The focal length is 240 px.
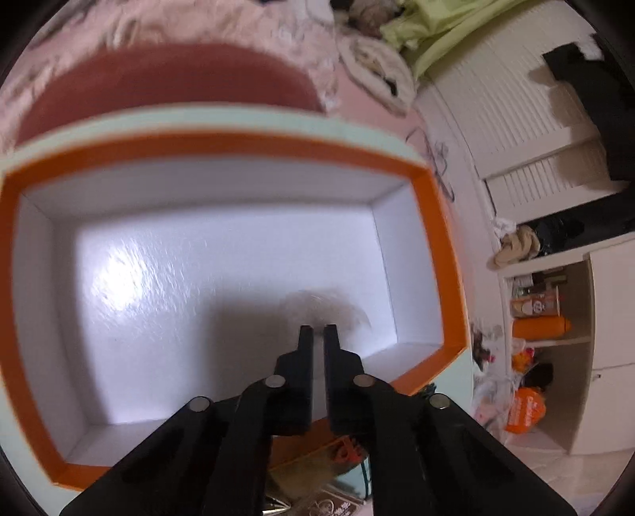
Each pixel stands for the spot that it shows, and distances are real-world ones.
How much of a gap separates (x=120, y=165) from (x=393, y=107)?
0.751 meters

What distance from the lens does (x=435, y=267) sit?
0.156m

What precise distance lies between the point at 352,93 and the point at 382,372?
26.17 inches

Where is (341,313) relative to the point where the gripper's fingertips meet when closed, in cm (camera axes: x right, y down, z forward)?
(1.7, -0.5, 3.5)

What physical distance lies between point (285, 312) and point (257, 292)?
21 mm

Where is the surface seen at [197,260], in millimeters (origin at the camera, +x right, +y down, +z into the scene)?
(-66, -5, 124)

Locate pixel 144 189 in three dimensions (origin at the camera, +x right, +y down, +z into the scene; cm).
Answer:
(-8.5, -3.9, 9.4)

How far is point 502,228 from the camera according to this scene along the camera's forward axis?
58.5cm

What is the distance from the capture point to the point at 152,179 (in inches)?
3.51

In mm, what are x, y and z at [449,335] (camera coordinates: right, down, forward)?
(93, 47, 149)

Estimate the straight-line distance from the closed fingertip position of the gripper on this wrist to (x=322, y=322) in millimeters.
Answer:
27

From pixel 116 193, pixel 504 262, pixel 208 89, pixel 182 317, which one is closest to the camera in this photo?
pixel 116 193

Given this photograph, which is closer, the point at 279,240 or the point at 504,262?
the point at 279,240

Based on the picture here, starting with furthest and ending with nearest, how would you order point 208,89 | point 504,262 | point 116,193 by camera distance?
point 504,262
point 208,89
point 116,193

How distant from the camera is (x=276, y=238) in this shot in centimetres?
15.0

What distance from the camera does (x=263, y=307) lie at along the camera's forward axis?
0.457 feet

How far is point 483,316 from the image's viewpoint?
648mm

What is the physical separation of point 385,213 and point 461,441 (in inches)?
6.58

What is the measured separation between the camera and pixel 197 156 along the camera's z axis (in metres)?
0.088

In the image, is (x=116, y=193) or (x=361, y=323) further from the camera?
(x=361, y=323)

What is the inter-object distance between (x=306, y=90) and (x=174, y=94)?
0.140 meters

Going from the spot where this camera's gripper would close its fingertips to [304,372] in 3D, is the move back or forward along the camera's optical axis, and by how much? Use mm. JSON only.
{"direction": "back", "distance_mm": 47}

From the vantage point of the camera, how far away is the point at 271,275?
145 mm

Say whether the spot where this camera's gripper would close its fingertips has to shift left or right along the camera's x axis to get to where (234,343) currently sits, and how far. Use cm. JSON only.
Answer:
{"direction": "left", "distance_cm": 4.6}

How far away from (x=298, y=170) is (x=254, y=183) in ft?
0.081

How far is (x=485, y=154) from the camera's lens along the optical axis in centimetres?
58.7

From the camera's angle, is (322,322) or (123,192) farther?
(322,322)
